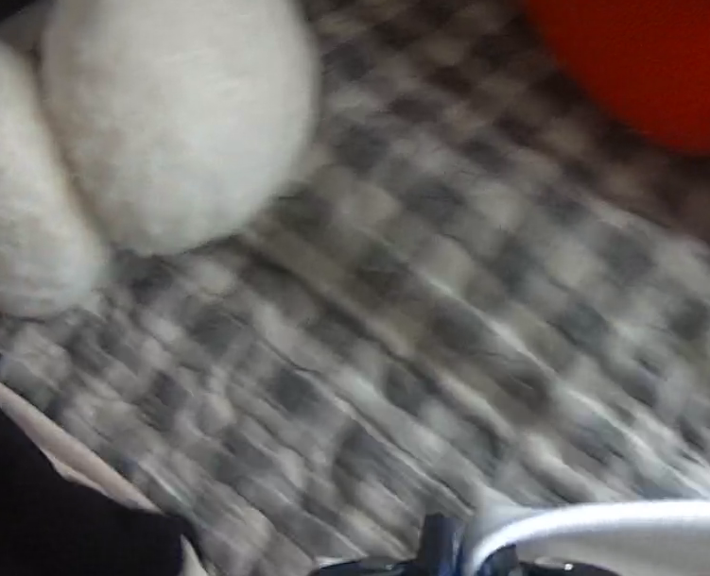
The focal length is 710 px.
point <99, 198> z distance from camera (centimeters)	19
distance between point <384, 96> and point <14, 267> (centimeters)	16
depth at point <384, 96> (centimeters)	28
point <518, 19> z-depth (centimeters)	32
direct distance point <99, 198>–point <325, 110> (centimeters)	11
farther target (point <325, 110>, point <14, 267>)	point <325, 110>
